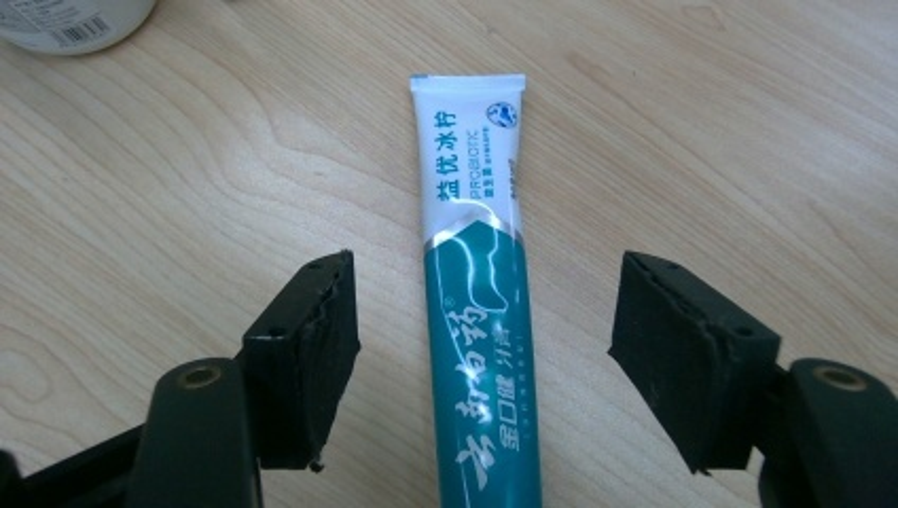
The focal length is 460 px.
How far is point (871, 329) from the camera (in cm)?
17.6
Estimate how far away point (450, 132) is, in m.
0.17
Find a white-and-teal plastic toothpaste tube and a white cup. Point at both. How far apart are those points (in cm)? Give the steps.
White-and-teal plastic toothpaste tube: pixel (467, 104), depth ≈ 17.5 cm
White cup: pixel (58, 26), depth ≈ 16.7 cm
Offset in the image plane ≈ 15.2 cm
Depth offset = 17.5 − 16.7 = 0.8 cm
Total distance = √(offset in the image plane² + depth offset²) = √(15.2² + 0.8²) = 15.2 cm
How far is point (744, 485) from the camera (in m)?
0.16
